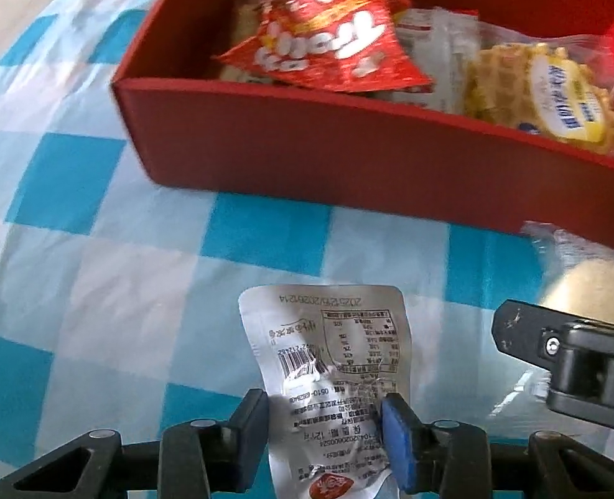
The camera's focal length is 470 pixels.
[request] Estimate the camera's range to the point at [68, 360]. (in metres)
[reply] It's about 0.18 m away.
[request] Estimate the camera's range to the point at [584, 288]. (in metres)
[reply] It's about 0.17 m away.
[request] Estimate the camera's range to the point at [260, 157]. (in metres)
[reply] It's about 0.19 m away.
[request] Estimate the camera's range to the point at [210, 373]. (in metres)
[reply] It's about 0.18 m away.
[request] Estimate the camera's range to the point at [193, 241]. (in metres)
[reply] It's about 0.20 m away.
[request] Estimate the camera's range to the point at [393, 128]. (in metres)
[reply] It's about 0.16 m away.
